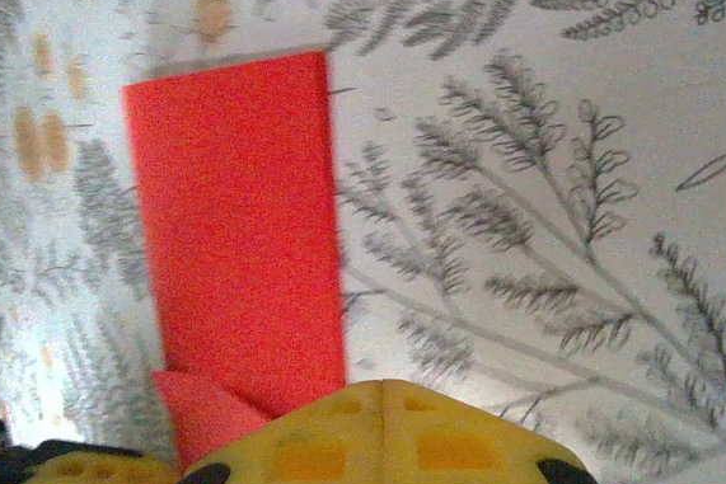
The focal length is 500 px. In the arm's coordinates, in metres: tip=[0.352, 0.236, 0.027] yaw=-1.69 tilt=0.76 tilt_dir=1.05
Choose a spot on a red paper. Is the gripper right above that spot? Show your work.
Red paper: at (233, 140)
Where the gripper would land: (440, 368)
Offset right in the picture ≈ -0.066 m
Offset up in the picture ≈ 0.049 m
Picture right, in the arm's axes = (cos(yaw), sin(yaw)) = (cos(-1.69), sin(-1.69)) = (-0.119, -0.993)
Picture up, in the arm's axes = (-sin(yaw), cos(yaw)) = (0.993, -0.119)
Move = offset right × picture right + offset up × picture up = -0.066 × (-0.119, -0.993) + 0.049 × (0.993, -0.119) = (0.057, 0.060) m
New position = tip + move = (0.352, 0.236) + (0.057, 0.060) = (0.409, 0.296) m
Distance to move = √(0.057² + 0.060²) = 0.083 m
Lined up (within 0.02 m)? 0.083 ≥ 0.02, so no
